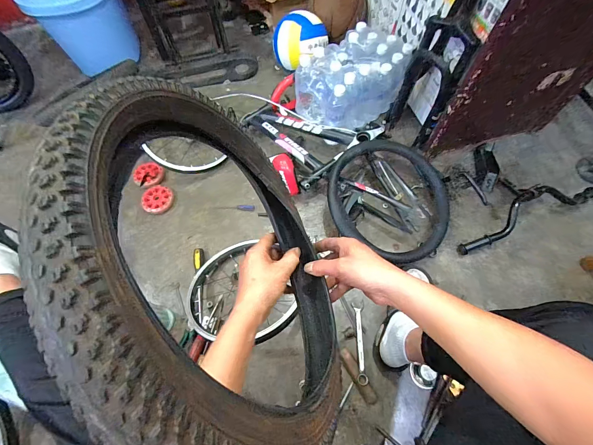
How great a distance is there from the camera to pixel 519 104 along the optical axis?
901mm

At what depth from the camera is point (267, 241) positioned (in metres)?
0.456

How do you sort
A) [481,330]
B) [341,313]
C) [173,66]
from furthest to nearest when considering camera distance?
[173,66] > [341,313] > [481,330]

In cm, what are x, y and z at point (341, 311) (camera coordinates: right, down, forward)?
(12.4, 24.5, 81.3)

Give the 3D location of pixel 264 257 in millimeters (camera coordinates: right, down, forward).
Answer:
(-46, 50, 428)

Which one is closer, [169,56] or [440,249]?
[440,249]

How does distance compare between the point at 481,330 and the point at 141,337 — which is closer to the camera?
the point at 141,337

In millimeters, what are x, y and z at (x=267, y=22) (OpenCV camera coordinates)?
(-128, -898, 1331)

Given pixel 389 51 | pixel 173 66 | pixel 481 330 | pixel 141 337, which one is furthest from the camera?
pixel 173 66

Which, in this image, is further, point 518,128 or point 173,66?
point 173,66

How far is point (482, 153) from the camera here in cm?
101.1

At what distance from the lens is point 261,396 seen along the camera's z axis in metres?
0.741

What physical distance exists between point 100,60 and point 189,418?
1.500 meters

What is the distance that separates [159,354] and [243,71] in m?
1.257

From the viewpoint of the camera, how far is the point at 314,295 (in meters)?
0.468

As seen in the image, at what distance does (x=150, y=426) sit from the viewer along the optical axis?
0.444 ft

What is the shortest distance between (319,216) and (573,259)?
753 mm

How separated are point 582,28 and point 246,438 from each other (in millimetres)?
1050

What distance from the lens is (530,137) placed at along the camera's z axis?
997 mm

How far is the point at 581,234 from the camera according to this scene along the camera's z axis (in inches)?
35.10

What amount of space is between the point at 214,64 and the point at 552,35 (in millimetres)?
1078

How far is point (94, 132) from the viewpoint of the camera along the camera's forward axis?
0.581 ft

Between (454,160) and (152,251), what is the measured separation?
103.2 cm
